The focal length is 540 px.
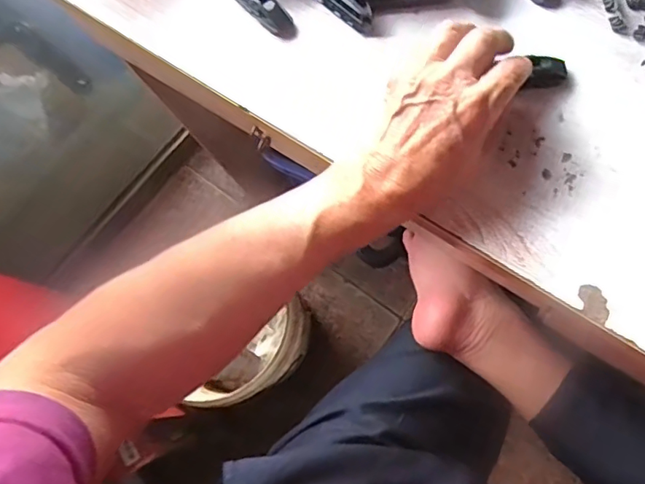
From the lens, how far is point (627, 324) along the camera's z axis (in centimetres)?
32.9

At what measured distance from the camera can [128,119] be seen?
1.328 meters

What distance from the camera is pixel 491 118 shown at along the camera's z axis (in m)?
0.326

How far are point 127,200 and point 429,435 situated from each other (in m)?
0.955

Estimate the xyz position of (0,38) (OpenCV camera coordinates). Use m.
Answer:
(-0.559, -0.366, 1.053)

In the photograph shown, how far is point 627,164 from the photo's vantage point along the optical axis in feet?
1.165

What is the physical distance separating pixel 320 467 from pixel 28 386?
0.247m

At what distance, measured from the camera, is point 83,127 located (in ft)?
4.262

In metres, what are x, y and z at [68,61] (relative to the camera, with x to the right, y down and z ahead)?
(-0.474, -0.350, 1.116)

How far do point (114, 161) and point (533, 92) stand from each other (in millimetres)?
1192

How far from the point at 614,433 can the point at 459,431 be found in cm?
15.7

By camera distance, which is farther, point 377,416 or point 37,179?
point 37,179

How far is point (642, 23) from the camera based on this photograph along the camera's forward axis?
37.6cm

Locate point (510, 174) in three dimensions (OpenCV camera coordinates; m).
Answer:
(0.137, -0.049, 0.370)

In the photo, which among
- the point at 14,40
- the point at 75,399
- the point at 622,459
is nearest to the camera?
the point at 75,399

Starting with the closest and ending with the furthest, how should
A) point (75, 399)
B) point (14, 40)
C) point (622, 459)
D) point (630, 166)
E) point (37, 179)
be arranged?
1. point (75, 399)
2. point (630, 166)
3. point (622, 459)
4. point (14, 40)
5. point (37, 179)

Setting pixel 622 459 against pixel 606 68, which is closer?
pixel 606 68

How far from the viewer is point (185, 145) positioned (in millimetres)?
1270

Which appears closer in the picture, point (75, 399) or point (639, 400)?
point (75, 399)

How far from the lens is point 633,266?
0.339 meters

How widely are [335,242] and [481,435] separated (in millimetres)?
336

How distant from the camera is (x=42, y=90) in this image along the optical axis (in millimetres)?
1203

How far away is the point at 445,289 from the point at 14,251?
118.0 cm
